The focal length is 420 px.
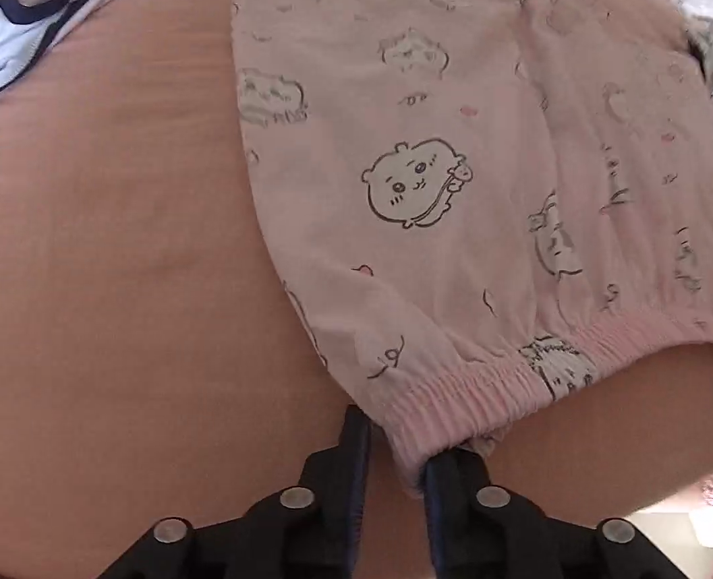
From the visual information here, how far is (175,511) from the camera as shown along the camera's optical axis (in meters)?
0.11

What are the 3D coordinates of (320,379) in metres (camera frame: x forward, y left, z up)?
(0.130, 0.012, -0.028)

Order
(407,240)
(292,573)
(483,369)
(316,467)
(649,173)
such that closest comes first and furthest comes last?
(292,573) → (316,467) → (483,369) → (407,240) → (649,173)

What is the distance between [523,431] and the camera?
13.4 centimetres

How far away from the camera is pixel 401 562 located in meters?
0.11

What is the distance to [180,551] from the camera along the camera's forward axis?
6.6 centimetres

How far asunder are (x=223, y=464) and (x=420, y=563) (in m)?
0.07

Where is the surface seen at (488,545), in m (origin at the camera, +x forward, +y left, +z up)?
(0.070, -0.026, -0.052)

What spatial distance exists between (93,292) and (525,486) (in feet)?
0.56

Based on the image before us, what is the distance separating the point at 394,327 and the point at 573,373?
64 mm

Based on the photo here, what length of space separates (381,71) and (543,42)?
0.427 ft

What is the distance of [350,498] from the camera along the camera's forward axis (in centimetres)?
8.3

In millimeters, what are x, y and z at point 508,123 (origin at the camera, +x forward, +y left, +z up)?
(174, -70, 79)

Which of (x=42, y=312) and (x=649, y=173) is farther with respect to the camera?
(x=649, y=173)

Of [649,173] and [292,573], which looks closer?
[292,573]

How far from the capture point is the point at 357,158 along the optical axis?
6.27 inches

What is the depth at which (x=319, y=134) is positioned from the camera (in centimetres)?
16.3

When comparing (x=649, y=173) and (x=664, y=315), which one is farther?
(x=649, y=173)

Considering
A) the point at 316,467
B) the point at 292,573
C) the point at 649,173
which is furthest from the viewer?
the point at 649,173

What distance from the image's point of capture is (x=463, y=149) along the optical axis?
0.16 m

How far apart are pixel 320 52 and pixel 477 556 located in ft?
0.69

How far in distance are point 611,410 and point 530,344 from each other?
5.3 centimetres

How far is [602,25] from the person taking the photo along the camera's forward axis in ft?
0.86
